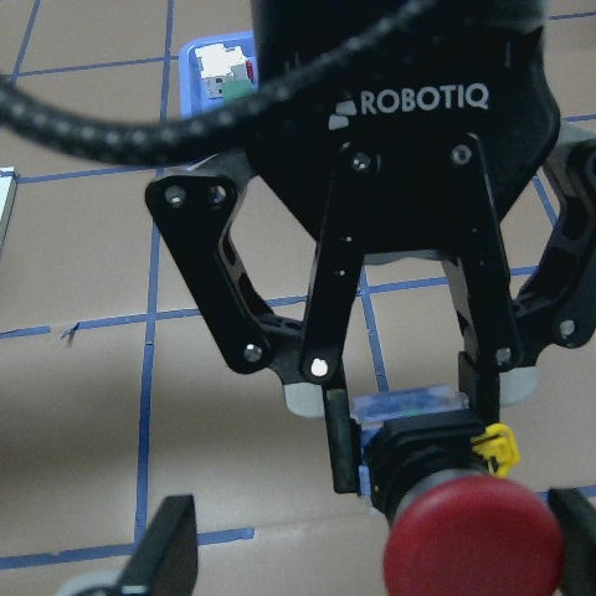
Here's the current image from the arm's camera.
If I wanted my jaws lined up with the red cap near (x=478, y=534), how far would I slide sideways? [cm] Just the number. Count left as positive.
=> -2.7
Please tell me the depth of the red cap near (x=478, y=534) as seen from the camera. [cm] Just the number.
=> 14.5
